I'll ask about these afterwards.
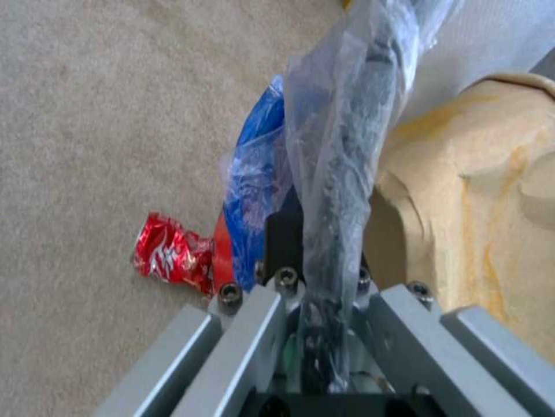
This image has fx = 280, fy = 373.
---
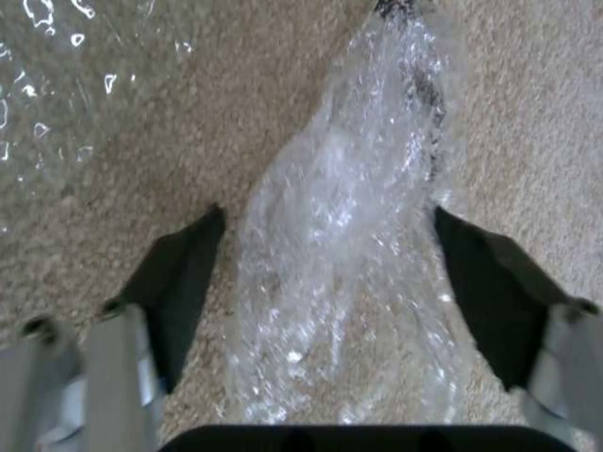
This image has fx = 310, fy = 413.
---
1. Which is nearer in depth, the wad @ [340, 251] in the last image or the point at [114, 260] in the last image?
The point at [114, 260] in the last image
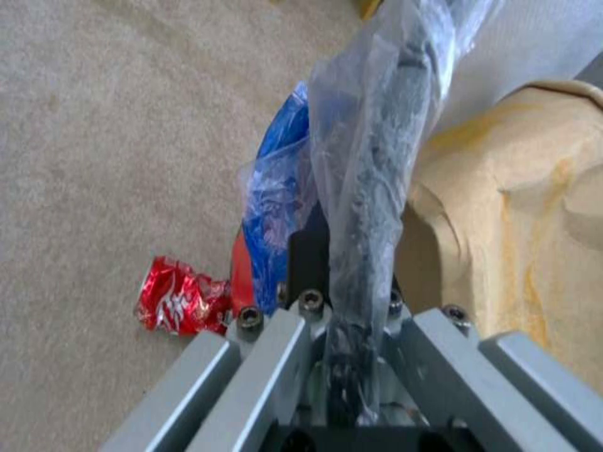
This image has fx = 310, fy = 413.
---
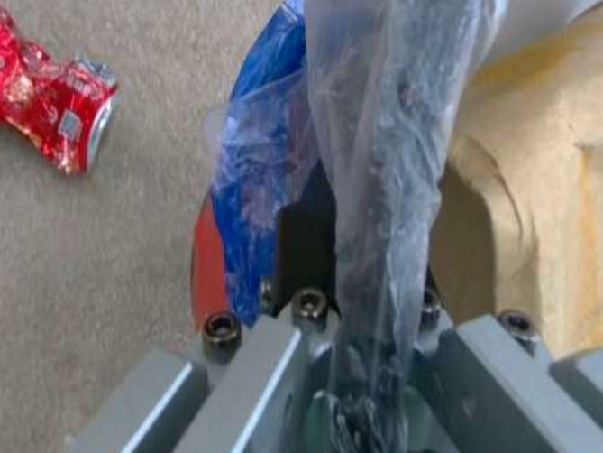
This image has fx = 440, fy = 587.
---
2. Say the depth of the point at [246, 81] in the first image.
23.2 inches
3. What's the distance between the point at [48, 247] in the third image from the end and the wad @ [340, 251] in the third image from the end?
4.4 inches
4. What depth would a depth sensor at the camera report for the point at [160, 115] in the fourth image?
16.3 inches
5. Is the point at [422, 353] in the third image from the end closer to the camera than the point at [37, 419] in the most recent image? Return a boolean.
True
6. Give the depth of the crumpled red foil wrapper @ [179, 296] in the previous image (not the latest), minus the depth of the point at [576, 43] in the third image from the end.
5.1 inches
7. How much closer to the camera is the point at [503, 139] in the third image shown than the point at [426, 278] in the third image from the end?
3.0 inches
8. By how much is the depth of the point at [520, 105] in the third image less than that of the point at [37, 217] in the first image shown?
8.5 inches
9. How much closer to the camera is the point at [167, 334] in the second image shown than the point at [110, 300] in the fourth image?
10.9 inches
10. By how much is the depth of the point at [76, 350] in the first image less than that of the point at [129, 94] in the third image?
5.3 inches
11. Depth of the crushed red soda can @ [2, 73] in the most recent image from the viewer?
11.5 inches
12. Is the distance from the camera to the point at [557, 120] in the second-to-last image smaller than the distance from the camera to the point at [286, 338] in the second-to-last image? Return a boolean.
False
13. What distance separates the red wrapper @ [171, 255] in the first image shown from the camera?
14.1 inches
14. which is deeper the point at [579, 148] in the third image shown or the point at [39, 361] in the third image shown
The point at [39, 361] in the third image shown
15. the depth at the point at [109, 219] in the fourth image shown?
14.4 inches
